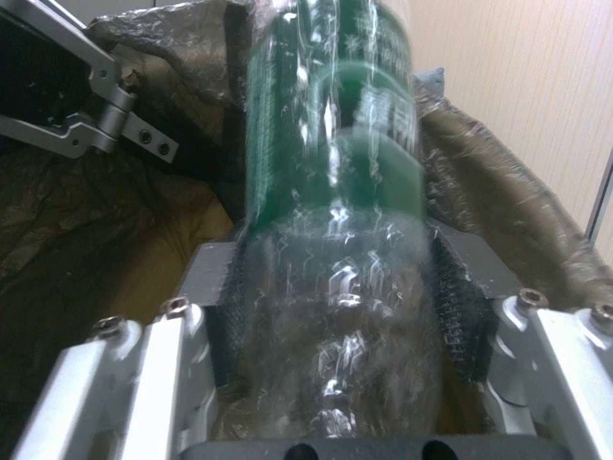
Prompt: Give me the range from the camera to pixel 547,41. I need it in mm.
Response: 907 mm.

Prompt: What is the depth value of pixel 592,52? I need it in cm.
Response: 80.8 cm.

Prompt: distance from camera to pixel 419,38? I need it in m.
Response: 1.389 m.

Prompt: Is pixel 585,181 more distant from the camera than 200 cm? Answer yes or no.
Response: No.

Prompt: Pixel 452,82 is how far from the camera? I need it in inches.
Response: 48.1 in.

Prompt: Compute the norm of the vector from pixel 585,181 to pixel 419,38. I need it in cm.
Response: 82.8 cm.

